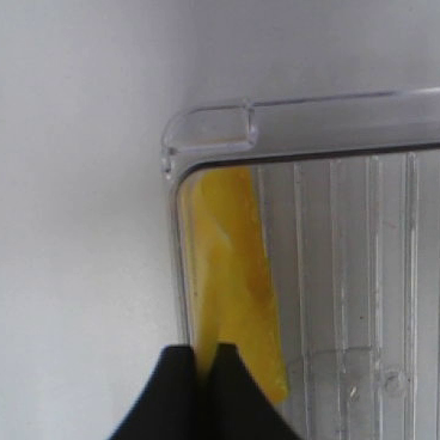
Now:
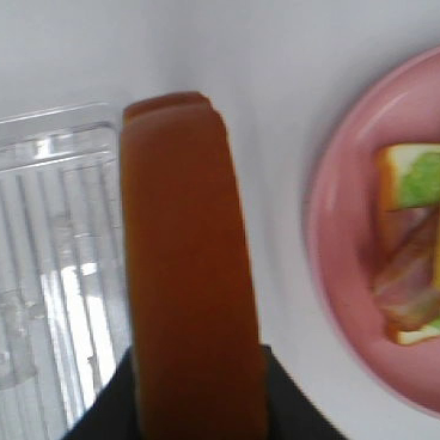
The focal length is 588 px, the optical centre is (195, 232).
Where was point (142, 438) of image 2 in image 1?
on the gripper
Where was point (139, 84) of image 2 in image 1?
out of view
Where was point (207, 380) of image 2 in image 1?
moved
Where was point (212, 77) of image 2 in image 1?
out of view
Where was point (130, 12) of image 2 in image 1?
out of view
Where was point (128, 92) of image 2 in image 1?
out of view
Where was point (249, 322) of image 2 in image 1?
moved
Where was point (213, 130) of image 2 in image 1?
moved
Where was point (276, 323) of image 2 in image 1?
out of view
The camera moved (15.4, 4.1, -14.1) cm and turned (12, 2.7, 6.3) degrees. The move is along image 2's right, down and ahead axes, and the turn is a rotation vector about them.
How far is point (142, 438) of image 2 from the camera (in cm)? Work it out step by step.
In image 1: it moves with the camera, so can't triangulate
Estimated depth: about 8.4 cm
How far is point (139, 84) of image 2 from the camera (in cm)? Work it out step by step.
In image 1: out of view, so can't triangulate
Estimated depth: about 32.9 cm
